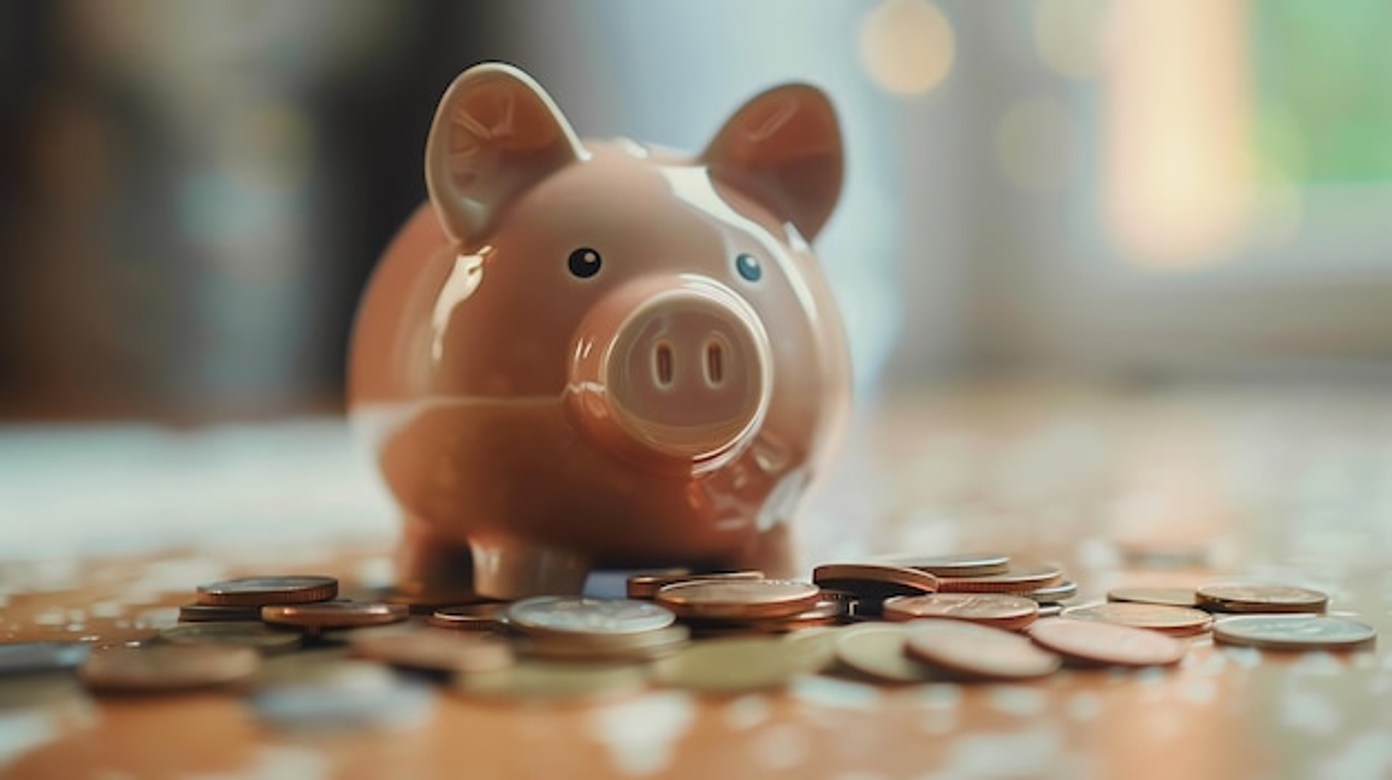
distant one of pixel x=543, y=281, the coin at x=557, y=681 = pixel x=543, y=281
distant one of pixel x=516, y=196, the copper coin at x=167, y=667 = pixel x=516, y=196
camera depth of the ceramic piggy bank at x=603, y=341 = 327 mm
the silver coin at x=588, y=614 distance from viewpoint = 311 mm
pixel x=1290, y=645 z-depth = 312 mm
